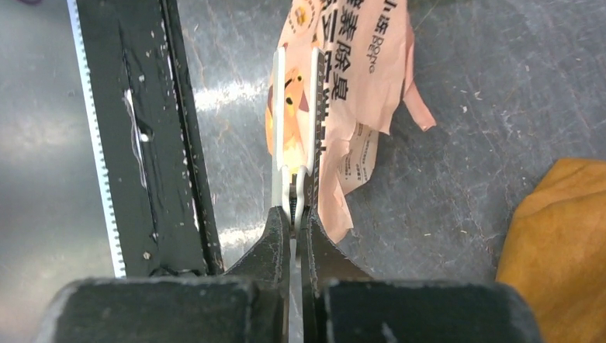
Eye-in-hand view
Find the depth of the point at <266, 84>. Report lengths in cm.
44.8 cm
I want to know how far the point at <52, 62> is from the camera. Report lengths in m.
0.459 m
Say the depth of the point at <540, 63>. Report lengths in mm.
432 mm
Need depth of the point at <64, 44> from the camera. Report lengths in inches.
18.0 in
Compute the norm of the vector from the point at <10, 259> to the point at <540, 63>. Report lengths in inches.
30.1 in
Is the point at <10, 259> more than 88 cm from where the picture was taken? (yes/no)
no
